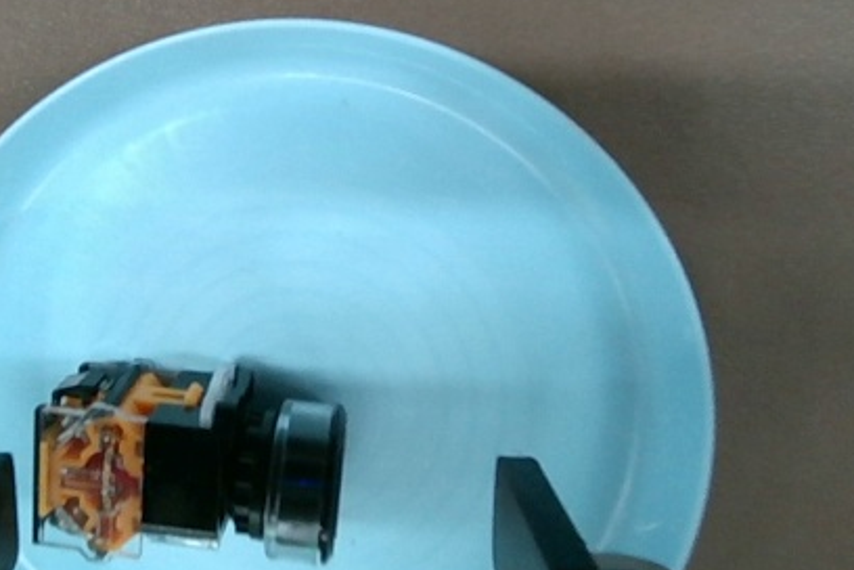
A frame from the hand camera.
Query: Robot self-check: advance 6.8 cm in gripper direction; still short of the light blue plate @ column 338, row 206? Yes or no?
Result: no
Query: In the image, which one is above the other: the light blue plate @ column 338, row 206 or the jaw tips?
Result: the light blue plate @ column 338, row 206
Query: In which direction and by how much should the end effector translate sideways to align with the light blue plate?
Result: right by 1.8 cm
